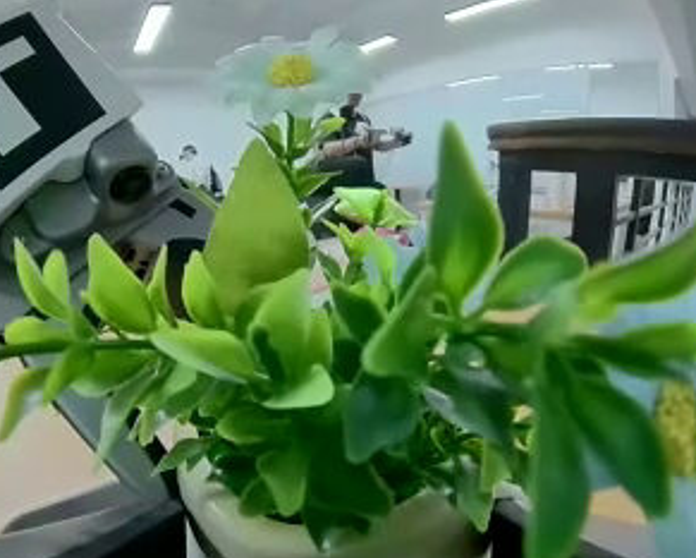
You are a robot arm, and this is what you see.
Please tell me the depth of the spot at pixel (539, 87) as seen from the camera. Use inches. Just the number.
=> 169.1
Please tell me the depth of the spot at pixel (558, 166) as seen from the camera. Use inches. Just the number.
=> 20.3
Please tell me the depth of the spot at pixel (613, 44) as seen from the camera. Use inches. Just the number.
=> 138.9
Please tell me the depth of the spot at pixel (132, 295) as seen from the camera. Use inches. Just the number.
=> 3.1
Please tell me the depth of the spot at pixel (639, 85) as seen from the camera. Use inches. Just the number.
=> 137.7
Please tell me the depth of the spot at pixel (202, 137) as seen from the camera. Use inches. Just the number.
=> 210.1
